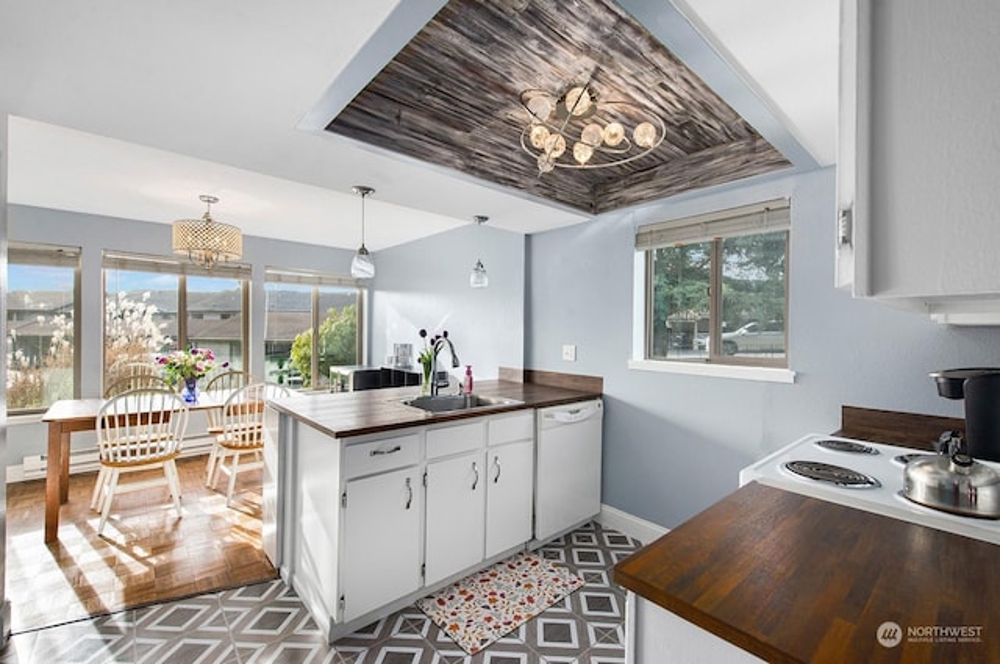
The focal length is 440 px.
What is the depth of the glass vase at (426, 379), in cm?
279.3
